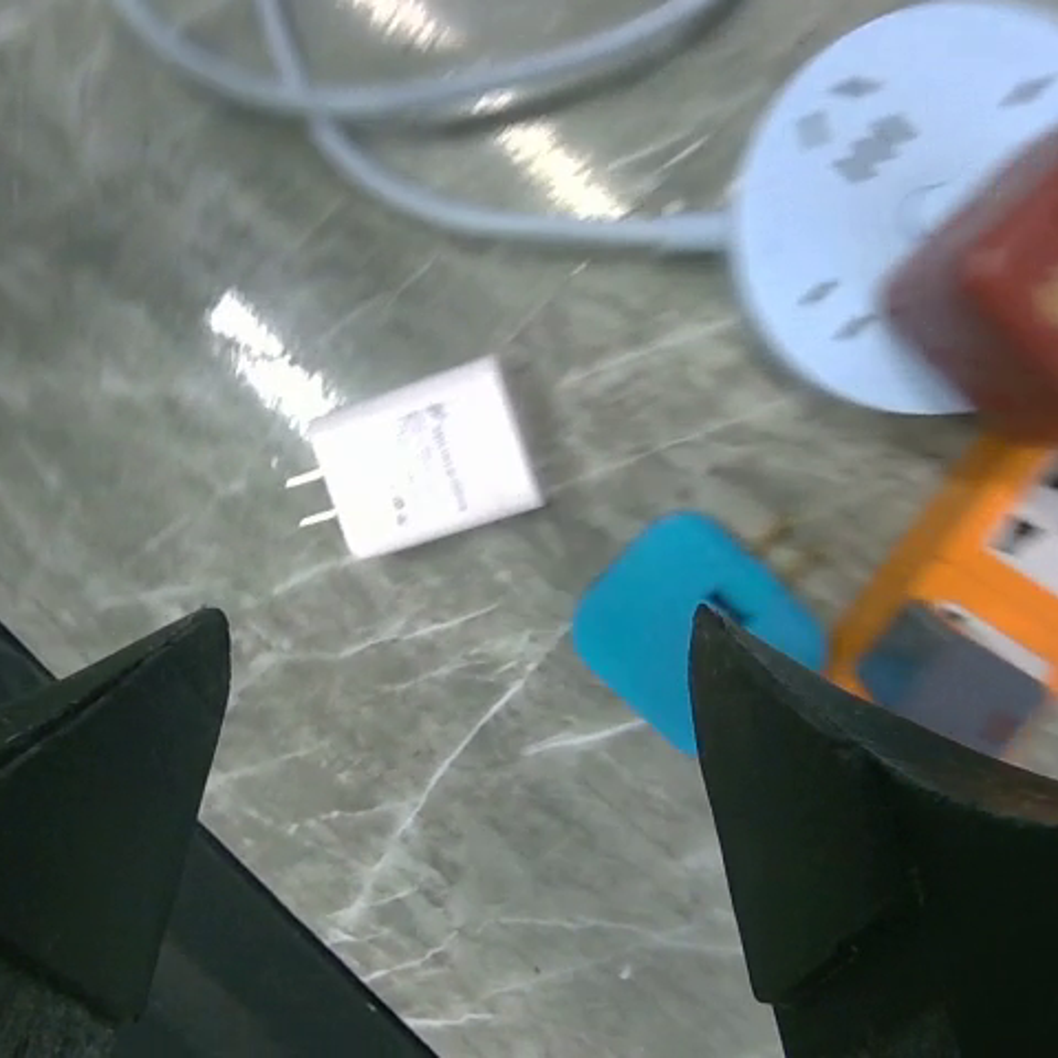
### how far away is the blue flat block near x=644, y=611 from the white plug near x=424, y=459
~7.8 cm.

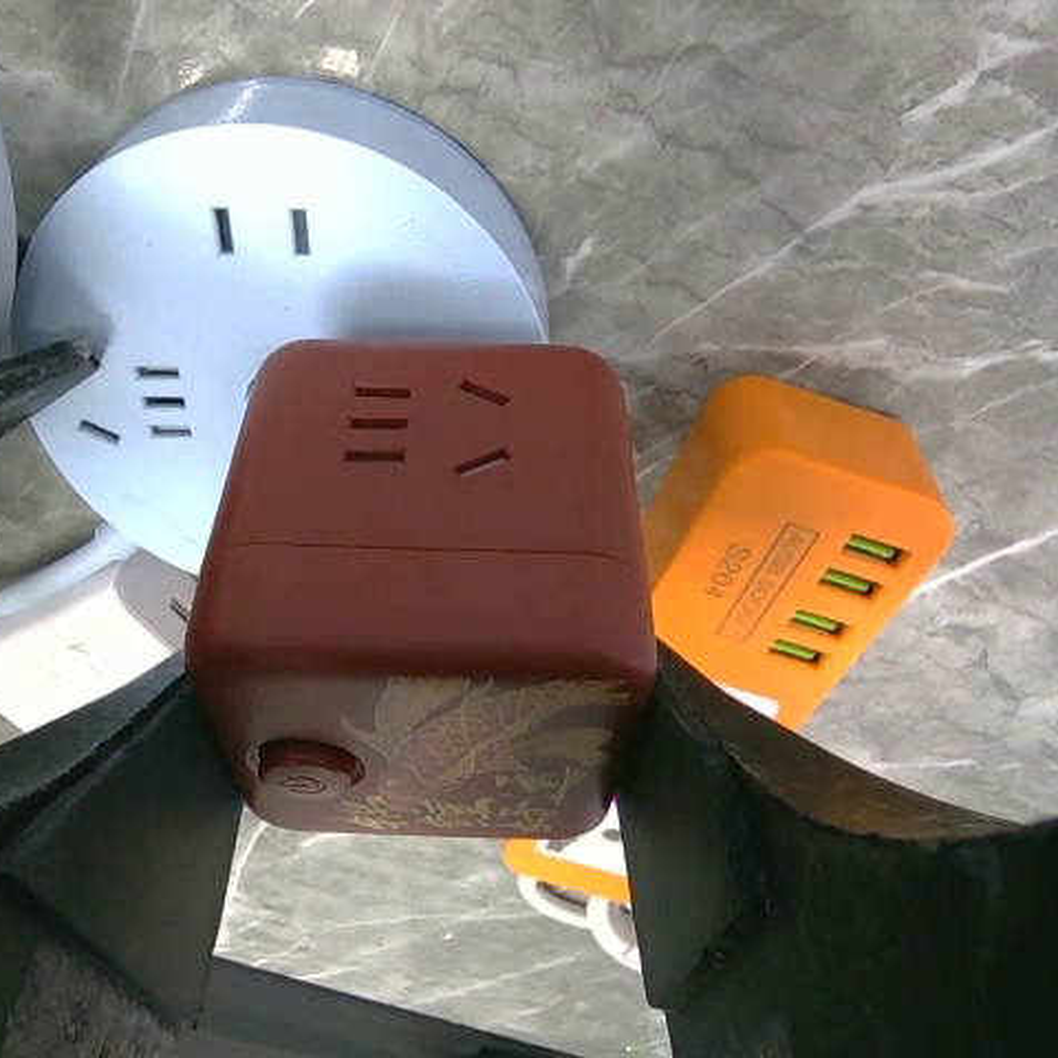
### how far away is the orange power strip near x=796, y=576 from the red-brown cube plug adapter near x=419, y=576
~10.5 cm.

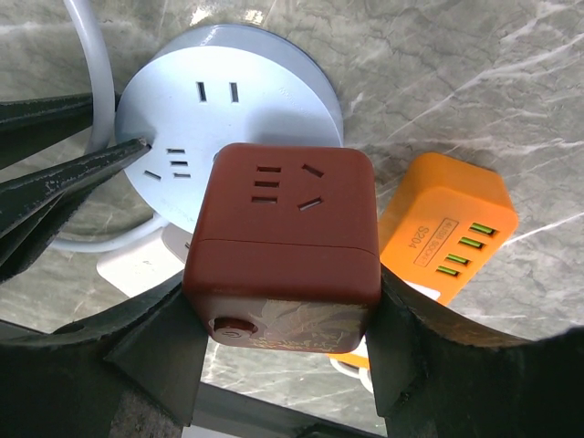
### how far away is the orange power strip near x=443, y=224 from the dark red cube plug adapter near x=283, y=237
~9.5 cm.

